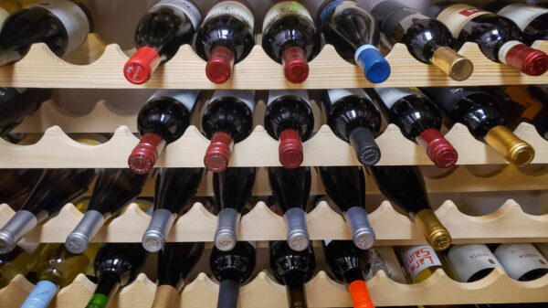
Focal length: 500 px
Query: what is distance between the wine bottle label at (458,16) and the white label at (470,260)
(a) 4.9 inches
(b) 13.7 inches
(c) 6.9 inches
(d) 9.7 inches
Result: (b) 13.7 inches
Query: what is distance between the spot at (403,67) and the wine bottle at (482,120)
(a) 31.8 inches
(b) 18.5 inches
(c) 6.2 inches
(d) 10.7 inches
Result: (c) 6.2 inches
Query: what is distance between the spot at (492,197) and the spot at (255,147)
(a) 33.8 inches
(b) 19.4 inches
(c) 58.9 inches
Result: (b) 19.4 inches
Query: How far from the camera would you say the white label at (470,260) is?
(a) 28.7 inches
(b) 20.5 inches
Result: (a) 28.7 inches
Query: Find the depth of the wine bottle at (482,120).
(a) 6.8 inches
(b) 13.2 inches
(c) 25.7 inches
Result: (c) 25.7 inches
